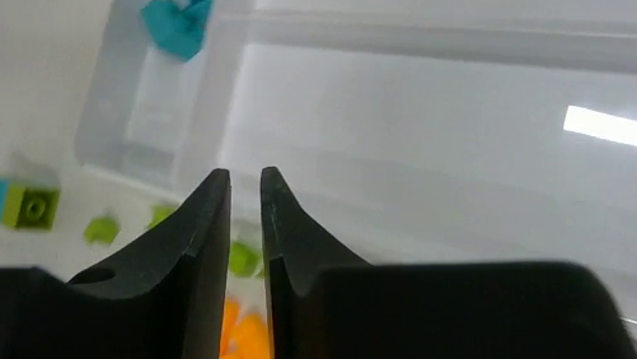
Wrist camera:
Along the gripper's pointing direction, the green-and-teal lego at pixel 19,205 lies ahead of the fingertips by 0.096 metres.
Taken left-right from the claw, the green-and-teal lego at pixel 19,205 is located 0.165 metres to the left.
